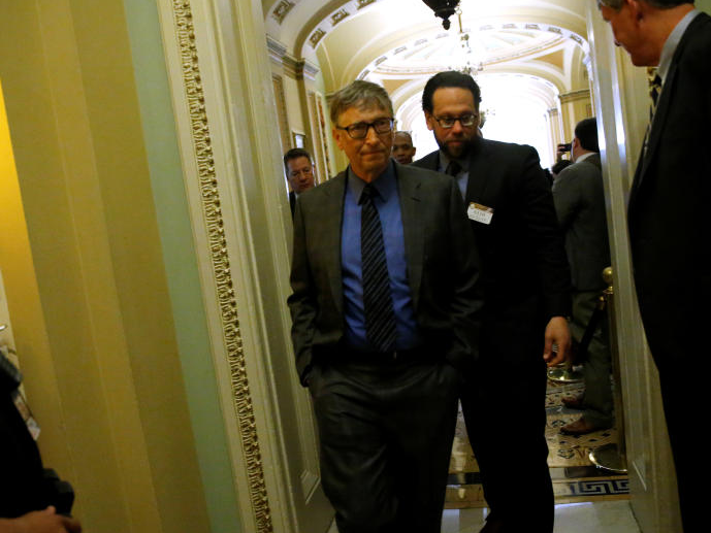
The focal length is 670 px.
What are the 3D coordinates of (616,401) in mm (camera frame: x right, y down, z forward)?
(1275, 661, 3305)

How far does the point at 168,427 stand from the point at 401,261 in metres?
1.06

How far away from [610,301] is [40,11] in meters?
2.78

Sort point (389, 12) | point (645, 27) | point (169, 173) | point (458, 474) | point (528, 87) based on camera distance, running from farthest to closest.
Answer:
1. point (528, 87)
2. point (389, 12)
3. point (458, 474)
4. point (169, 173)
5. point (645, 27)

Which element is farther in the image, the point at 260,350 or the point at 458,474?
the point at 458,474

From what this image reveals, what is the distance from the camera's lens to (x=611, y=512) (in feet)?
9.44

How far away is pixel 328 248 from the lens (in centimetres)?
207

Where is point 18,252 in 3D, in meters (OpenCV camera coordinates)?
(-0.97, -0.04, 1.92)

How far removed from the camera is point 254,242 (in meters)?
2.48

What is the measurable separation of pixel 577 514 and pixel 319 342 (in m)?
1.60

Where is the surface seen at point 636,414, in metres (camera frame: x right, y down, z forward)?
(1.06, 0.56, 2.56)

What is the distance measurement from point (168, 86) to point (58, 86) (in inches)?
16.9

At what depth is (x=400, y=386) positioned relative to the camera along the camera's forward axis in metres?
2.02

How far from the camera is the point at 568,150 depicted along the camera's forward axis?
22.7 feet

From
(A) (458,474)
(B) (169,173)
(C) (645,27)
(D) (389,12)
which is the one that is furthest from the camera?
(D) (389,12)

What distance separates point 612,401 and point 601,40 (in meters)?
2.30

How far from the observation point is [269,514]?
8.49 ft

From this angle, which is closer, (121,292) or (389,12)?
(121,292)

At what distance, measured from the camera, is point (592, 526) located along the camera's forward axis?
9.17 feet

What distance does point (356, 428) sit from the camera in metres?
2.00

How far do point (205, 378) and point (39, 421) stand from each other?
0.70 m

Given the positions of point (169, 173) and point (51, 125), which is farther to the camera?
point (169, 173)

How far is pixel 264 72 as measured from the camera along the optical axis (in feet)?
8.88
